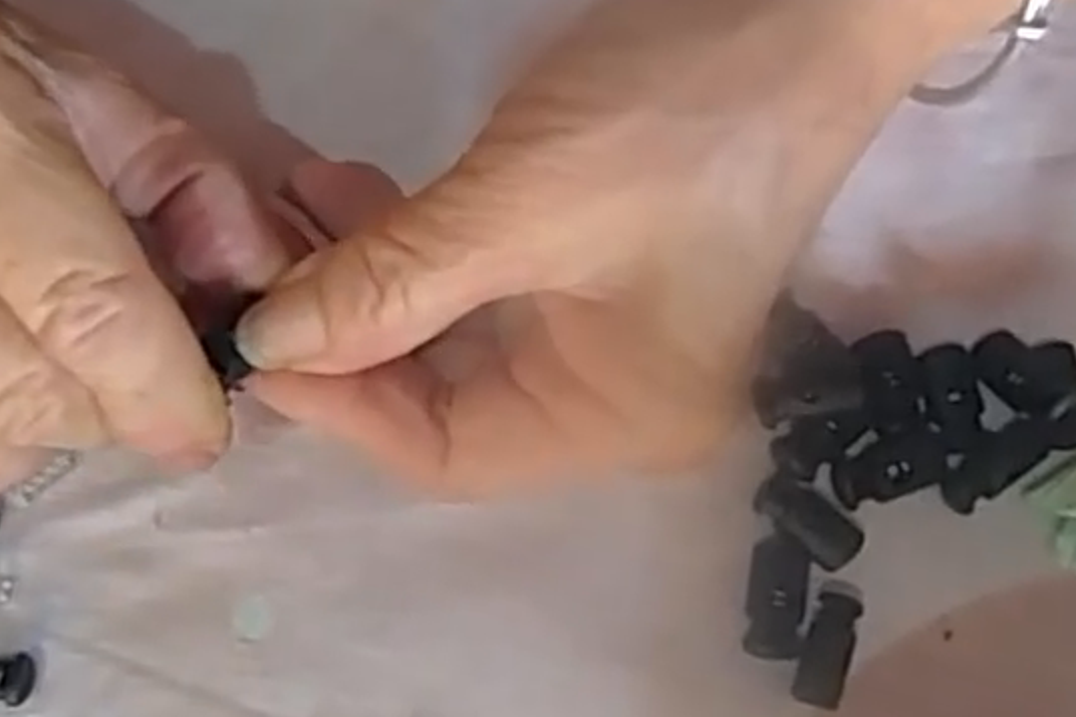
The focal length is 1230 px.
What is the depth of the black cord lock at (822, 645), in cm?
23.2
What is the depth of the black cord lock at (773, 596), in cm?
23.3
